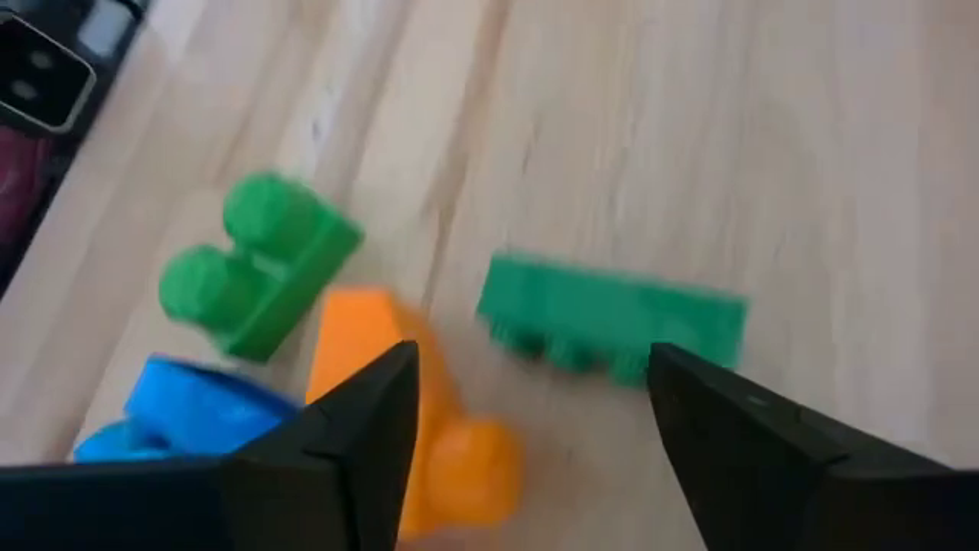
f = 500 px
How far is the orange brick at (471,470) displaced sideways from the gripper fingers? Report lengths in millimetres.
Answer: 15 mm to the left
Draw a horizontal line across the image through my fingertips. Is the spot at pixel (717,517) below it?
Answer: yep
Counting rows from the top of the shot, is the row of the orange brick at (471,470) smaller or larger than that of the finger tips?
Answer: larger
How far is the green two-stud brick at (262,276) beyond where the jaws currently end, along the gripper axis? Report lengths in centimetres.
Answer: 6.3 cm
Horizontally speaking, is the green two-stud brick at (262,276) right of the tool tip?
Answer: nope
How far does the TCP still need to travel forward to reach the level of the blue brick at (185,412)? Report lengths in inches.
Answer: 1.0 in
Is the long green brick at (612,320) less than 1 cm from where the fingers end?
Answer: nope
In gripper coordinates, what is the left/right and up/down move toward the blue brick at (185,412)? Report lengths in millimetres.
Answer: 100 mm to the left, then 31 mm down
